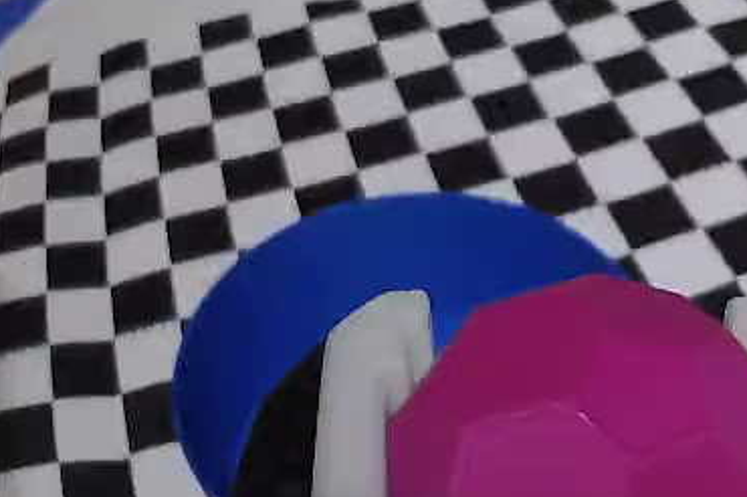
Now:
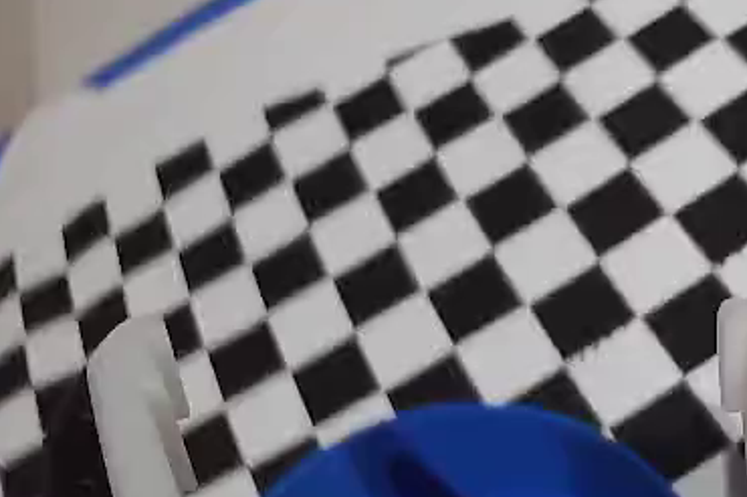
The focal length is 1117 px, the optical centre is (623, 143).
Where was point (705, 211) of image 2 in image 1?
[670, 141]
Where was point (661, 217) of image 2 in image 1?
[633, 139]
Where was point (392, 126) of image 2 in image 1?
[416, 36]
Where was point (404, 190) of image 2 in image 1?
[419, 82]
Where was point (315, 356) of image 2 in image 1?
[318, 181]
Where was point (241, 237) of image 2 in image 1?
[268, 88]
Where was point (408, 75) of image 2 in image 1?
[436, 4]
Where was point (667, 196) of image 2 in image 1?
[640, 126]
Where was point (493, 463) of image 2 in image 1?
[470, 266]
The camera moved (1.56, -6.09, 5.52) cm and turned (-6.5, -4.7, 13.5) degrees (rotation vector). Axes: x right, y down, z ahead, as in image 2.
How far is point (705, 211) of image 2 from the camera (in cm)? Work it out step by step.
Same point in image 1: (670, 141)
Lens distortion: small
With the camera's turn undone = (670, 141) rotated by (6.5, 4.7, -13.5) degrees = (745, -8)
Shift in y = -8 − 211 = -219 px
Pixels from centre = -8 − 143 = -151 px
Depth = (focal length × move down − pixels from centre × move ahead) / shift = (1117 × (-6.09) − (-151) × 5.52) / (-219) = (-6802.53 − (-833.52)) / (-219) = -5969.01 / (-219) = 27.3 cm
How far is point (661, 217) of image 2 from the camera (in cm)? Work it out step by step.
Same point in image 1: (633, 139)
Lens distortion: small
With the camera's turn undone = (633, 139) rotated by (6.5, 4.7, -13.5) degrees = (708, -1)
Shift in y = -1 − 217 = -218 px
Pixels from centre = -1 − 143 = -144 px
Depth = (focal length × move down − pixels from centre × move ahead) / shift = (1117 × (-6.09) − (-144) × 5.52) / (-218) = (-6802.53 − (-794.88)) / (-218) = -6007.65 / (-218) = 27.6 cm
